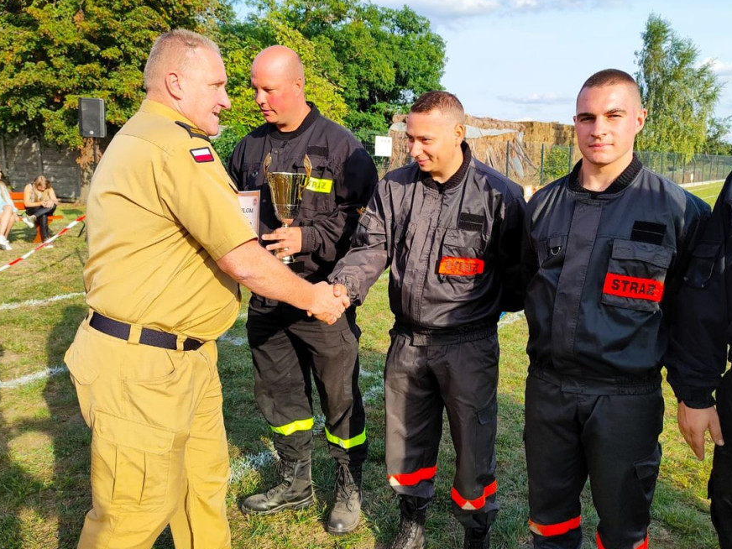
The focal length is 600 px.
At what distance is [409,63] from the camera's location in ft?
140

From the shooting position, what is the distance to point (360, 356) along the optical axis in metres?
6.33

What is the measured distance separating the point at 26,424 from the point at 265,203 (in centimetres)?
283

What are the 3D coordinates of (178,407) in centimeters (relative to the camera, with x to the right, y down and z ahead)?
(-77, 55, 250)

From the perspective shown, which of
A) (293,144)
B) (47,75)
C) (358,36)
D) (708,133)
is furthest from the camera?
(708,133)

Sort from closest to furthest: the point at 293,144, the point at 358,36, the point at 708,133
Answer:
the point at 293,144, the point at 358,36, the point at 708,133

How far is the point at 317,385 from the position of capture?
3.73m

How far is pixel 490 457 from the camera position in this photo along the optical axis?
9.76 ft

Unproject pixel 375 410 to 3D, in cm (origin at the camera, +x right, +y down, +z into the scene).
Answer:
(8, 114, 511)

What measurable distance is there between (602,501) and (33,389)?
16.4ft

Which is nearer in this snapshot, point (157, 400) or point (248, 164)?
point (157, 400)

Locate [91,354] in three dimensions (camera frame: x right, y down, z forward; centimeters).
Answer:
(-109, 32, 242)

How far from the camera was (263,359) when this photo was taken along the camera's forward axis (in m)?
3.76

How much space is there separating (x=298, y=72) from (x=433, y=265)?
1511 mm

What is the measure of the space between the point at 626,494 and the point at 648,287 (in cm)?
85

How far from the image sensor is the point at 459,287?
115 inches

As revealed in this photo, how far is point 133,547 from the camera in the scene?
93.7 inches

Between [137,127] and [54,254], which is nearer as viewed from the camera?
[137,127]

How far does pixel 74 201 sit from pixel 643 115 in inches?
1077

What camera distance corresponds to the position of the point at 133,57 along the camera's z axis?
2317cm

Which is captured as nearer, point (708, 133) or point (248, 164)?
point (248, 164)

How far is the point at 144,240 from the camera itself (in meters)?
2.37

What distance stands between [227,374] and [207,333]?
3377mm
